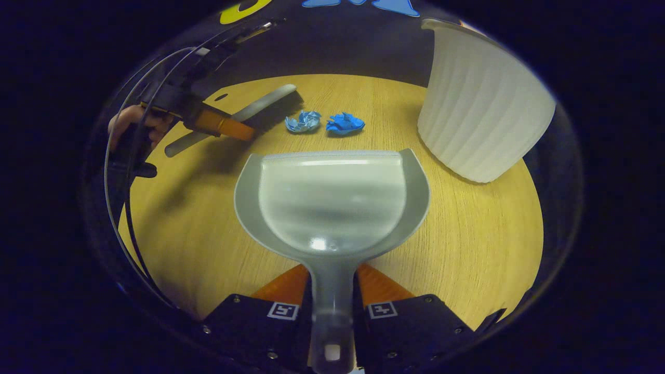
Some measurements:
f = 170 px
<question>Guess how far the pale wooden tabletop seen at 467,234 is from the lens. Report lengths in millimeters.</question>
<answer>148 mm</answer>
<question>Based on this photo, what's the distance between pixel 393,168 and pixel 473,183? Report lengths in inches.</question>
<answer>5.7 in</answer>
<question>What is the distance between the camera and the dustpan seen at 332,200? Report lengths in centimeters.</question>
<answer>16.1 cm</answer>
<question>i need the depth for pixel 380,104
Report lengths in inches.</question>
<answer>11.1 in</answer>
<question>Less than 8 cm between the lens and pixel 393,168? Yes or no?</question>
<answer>No</answer>
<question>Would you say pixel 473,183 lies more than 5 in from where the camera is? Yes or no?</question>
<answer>Yes</answer>
